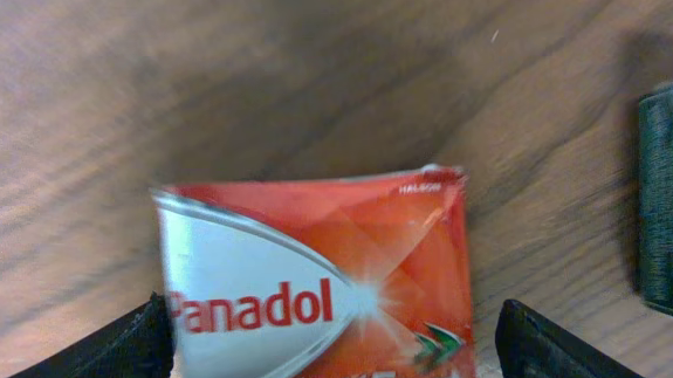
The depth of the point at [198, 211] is 0.081 metres.
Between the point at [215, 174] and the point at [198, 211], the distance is 0.039 metres.
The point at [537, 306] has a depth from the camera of 0.114 metres.
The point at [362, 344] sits 0.078 metres from the camera.
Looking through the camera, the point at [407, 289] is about 0.079 metres away.
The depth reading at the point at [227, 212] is 0.081 metres.
